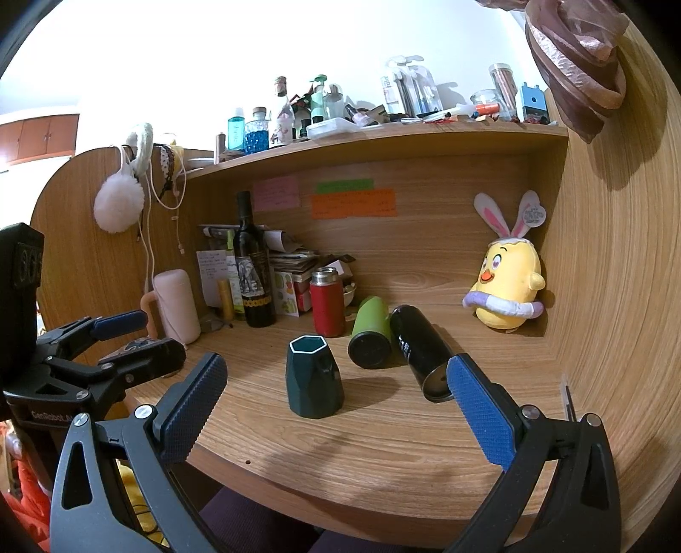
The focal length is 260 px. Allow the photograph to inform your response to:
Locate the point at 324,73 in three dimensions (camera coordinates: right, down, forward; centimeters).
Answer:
(-2.8, -53.6, 52.0)

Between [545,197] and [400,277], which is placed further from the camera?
[400,277]

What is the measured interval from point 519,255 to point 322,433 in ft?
1.362

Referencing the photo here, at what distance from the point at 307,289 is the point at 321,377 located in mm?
345

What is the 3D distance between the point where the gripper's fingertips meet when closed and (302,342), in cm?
19.1

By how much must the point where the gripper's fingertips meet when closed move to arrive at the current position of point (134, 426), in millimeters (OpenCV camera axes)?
(-63, 8, -75)

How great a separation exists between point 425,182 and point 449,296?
0.264m

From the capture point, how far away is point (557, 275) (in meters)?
0.329

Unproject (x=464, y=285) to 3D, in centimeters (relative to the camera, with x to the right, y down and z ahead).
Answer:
(29.6, 0.8, 55.7)

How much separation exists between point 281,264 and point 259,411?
1.118 feet

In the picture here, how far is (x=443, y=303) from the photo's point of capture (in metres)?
0.574

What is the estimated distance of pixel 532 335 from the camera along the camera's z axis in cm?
39.0

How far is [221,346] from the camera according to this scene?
47.7 centimetres

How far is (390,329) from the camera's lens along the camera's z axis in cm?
42.7

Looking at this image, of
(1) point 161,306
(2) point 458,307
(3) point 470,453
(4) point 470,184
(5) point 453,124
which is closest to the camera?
(3) point 470,453

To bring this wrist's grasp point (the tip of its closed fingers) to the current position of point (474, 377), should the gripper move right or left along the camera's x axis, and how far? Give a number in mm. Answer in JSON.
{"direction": "right", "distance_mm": 51}

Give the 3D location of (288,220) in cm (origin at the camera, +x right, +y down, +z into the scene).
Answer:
(-12.2, -16.2, 66.5)

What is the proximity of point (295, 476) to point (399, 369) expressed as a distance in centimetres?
22.5

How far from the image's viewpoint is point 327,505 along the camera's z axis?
0.178 metres

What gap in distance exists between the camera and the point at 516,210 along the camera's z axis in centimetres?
45.8

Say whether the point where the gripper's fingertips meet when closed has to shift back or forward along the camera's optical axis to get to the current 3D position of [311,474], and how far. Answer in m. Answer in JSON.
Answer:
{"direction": "forward", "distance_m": 0.077}

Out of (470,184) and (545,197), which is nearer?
(545,197)

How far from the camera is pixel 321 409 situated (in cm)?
28.6

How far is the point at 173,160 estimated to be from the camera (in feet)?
1.463

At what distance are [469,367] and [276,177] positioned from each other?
66.1cm

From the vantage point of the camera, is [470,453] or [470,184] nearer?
[470,453]

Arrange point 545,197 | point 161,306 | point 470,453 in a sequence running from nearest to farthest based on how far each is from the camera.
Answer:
point 470,453 < point 545,197 < point 161,306
